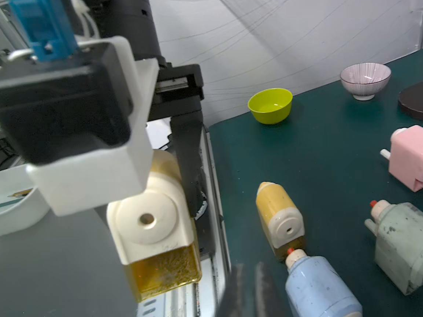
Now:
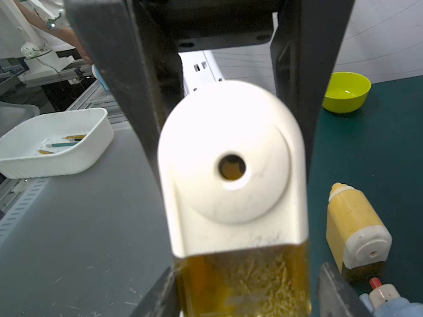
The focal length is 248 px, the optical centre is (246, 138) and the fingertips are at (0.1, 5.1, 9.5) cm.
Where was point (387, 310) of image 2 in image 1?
[294, 267]
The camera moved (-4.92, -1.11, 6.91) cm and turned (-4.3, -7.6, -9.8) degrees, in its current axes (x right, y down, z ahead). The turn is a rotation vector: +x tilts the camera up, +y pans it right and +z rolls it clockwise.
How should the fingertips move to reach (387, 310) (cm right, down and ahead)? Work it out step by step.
Match in image 1: (294, 267)
Lens distortion: small
With the camera's turn undone = (294, 267) rotated by (4.3, 7.6, 9.8) degrees = (305, 256)
Disparity in x = 305 − 387 = -82 px
Pixels from centre = 305 − 246 = 59 px
Depth = (focal length × move right − pixels from centre × move ahead) / disparity = (248 × (-4.92) − 59 × 6.91) / (-82) = (-1220.16 − 407.69) / (-82) = -1627.85 / (-82) = 19.9 cm
Right of the camera ≈ 11.3 cm
Down from the camera ≈ 12.9 cm
From the fingertips = (right, down, depth) − fingertips = (11.3, 12.9, 19.9) − (0.1, 5.1, 9.5) = (11.2, 7.8, 10.4) cm
If I closed now, would that point be between the fingertips? no
